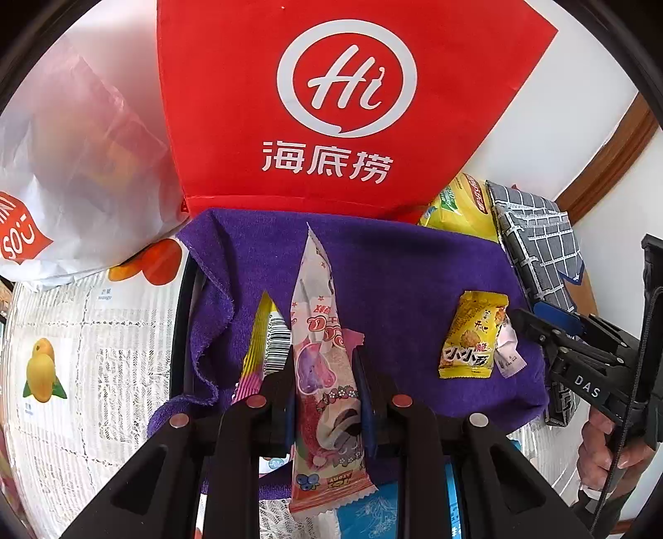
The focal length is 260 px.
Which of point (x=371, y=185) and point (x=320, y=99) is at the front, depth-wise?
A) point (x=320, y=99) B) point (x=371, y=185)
A
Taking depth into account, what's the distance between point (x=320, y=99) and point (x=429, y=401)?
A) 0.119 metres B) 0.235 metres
B
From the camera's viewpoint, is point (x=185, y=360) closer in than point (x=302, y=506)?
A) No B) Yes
A
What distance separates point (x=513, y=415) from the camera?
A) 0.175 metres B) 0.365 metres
A
